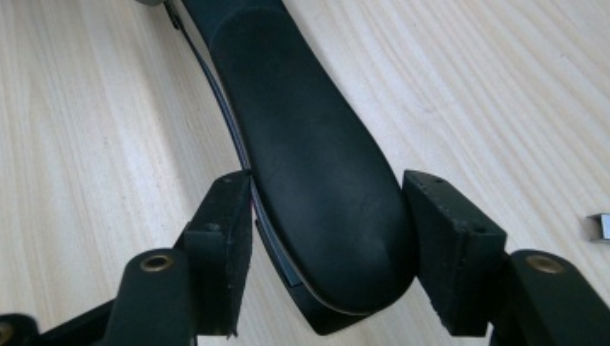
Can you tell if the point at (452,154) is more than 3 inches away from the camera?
Yes.
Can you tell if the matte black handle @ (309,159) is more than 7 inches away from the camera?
No.
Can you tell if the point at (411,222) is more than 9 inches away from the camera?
No.
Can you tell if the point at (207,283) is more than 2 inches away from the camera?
Yes.
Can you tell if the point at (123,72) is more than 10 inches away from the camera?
No.
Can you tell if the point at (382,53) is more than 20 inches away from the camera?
No.
